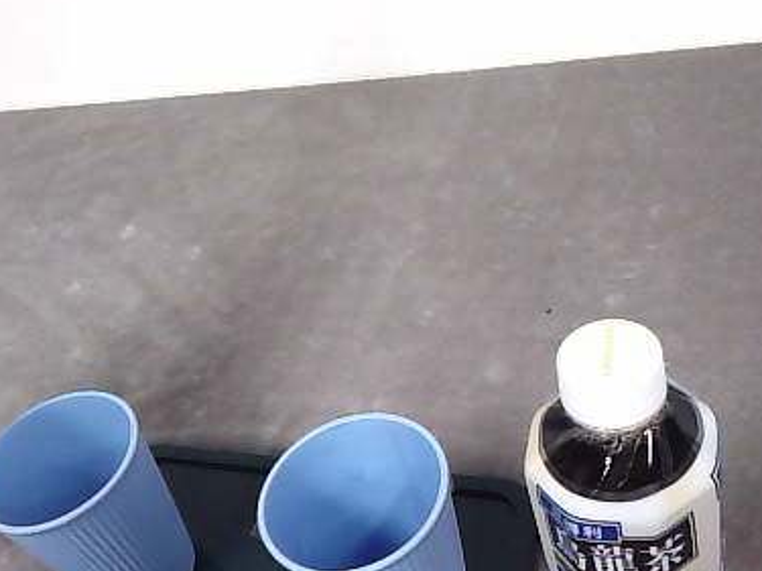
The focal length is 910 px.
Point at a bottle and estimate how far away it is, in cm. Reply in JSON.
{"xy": [620, 464], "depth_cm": 27.2}
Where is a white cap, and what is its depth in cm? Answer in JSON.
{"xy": [610, 360], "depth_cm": 26.3}
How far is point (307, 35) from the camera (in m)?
0.785
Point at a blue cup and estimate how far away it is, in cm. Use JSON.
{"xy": [70, 484], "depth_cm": 47.6}
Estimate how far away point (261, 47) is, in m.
0.805
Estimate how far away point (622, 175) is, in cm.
63.2
